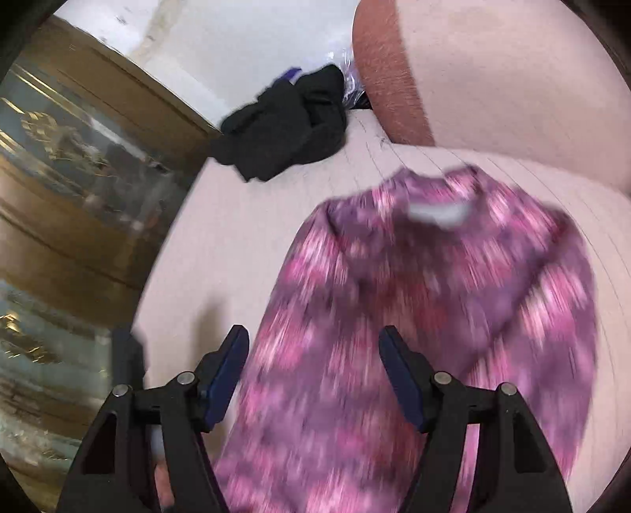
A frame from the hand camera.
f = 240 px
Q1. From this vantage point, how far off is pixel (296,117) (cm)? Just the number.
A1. 29.5

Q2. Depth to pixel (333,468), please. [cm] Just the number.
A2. 15.1

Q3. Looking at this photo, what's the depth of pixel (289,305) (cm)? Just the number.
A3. 21.6

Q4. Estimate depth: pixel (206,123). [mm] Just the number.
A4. 850

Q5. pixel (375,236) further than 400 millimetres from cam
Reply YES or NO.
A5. NO

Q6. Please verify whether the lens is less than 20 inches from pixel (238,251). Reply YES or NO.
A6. YES

